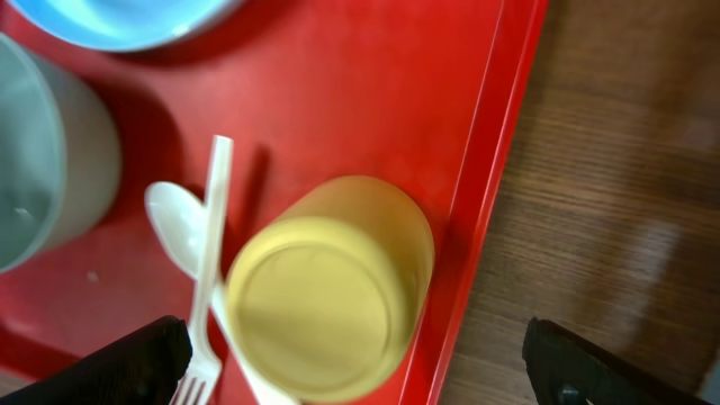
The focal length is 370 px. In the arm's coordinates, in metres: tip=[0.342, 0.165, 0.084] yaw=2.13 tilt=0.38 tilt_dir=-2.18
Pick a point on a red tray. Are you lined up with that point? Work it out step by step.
Red tray: pixel (349, 88)
Where the gripper would land: (358, 327)
Gap right in the image ≈ -0.018 m
Gap up in the image ≈ 0.083 m
Image right, in the arm's axes = (cos(yaw), sin(yaw)) = (cos(2.13), sin(2.13)) = (-0.531, 0.848)
Image up, in the arm's axes = (-sin(yaw), cos(yaw)) = (-0.848, -0.531)
Move = gap right · image right + gap up · image up = -0.018 · (-0.531, 0.848) + 0.083 · (-0.848, -0.531) = (-0.061, -0.059) m
Goal = tip + move = (0.342, 0.165) + (-0.061, -0.059) = (0.281, 0.106) m
Distance to move = √((-0.061)² + (-0.059)²) = 0.085 m
Lined up (within 0.02 m)? 0.085 ≥ 0.02, so no
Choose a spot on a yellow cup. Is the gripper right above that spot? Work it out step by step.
Yellow cup: pixel (331, 271)
Where the gripper would land: (358, 327)
Gap right in the image ≈ -0.007 m
Gap up in the image ≈ 0.015 m
Image right, in the arm's axes = (cos(yaw), sin(yaw)) = (cos(2.13), sin(2.13)) = (-0.531, 0.848)
Image up, in the arm's axes = (-sin(yaw), cos(yaw)) = (-0.848, -0.531)
Move = gap right · image right + gap up · image up = -0.007 · (-0.531, 0.848) + 0.015 · (-0.848, -0.531) = (-0.009, -0.014) m
Goal = tip + move = (0.342, 0.165) + (-0.009, -0.014) = (0.333, 0.151) m
Distance to move = √((-0.009)² + (-0.014)²) = 0.017 m
Lined up (within 0.02 m)? 0.017 < 0.02, so yes
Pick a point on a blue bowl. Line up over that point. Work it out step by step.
Blue bowl: pixel (114, 26)
Where the gripper would land: (358, 327)
Gap right in the image ≈ -0.142 m
Gap up in the image ≈ 0.118 m
Image right, in the arm's axes = (cos(yaw), sin(yaw)) = (cos(2.13), sin(2.13)) = (-0.531, 0.848)
Image up, in the arm's axes = (-sin(yaw), cos(yaw)) = (-0.848, -0.531)
Move = gap right · image right + gap up · image up = -0.142 · (-0.531, 0.848) + 0.118 · (-0.848, -0.531) = (-0.025, -0.183) m
Goal = tip + move = (0.342, 0.165) + (-0.025, -0.183) = (0.317, -0.018) m
Distance to move = √((-0.025)² + (-0.183)²) = 0.185 m
Already lined up (within 0.02 m)? 0.185 ≥ 0.02, so no
